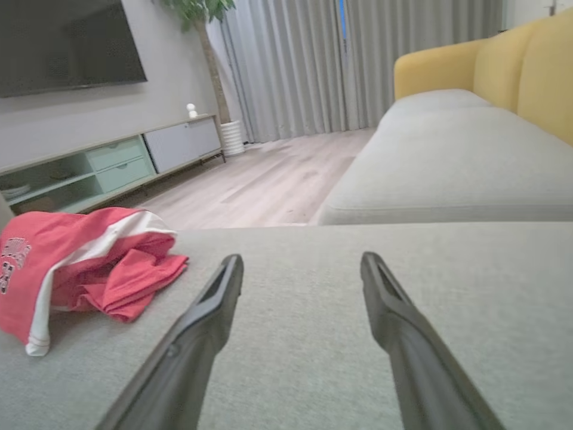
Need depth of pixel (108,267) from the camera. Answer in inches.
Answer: Estimated at 14.0 in.
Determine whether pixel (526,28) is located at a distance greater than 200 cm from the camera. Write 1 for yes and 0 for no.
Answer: 0
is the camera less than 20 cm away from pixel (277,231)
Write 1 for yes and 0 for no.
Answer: 0
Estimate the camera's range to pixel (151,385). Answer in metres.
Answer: About 0.060 m.
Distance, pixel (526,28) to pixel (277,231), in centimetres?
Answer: roughly 153.8 cm
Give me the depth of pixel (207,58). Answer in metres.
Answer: Close to 3.168 m.
